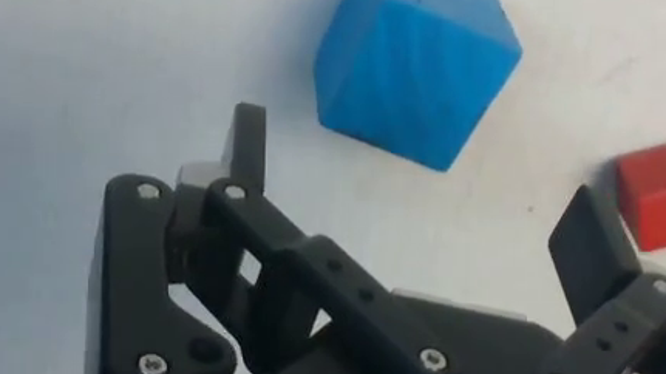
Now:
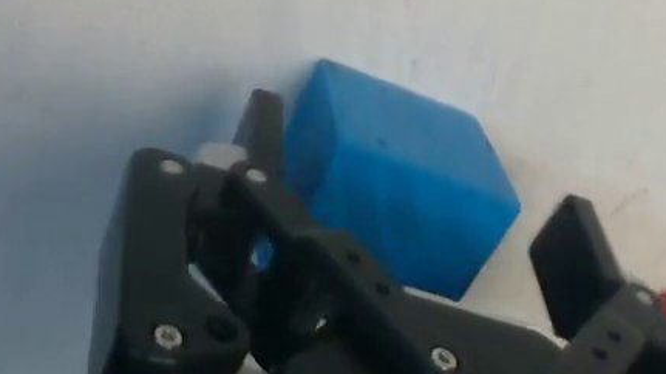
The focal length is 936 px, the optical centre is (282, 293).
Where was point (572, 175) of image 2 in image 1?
[571, 45]
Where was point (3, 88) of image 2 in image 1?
out of view
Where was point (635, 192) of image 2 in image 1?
[623, 62]
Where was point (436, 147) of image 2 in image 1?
[460, 8]
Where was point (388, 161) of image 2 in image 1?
[421, 13]
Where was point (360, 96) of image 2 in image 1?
out of view
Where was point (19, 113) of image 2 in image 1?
out of view
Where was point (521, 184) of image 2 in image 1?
[530, 52]
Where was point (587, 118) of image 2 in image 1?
out of view
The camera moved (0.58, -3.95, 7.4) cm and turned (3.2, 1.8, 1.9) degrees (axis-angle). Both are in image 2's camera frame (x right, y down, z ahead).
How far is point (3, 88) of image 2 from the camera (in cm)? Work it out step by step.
Match in image 1: out of view, so can't triangulate
Estimated depth ≈ 25.7 cm
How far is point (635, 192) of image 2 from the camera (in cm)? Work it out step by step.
Match in image 1: (623, 62)
Lens distortion: small
Without the rotation = (623, 62) rotated by (-3.2, -1.8, -1.9) degrees = (579, 109)
Disparity in y = 109 - 192 = -83 px
Pixels from centre = 109 - 293 = -184 px
Depth = (focal length × move down - pixels from centre × move ahead) / disparity = (936 × (-3.95) - (-184) × 7.4) / (-83) = (-3697.2 - (-1361.6)) / (-83) = -2335.6 / (-83) = 28.1 cm
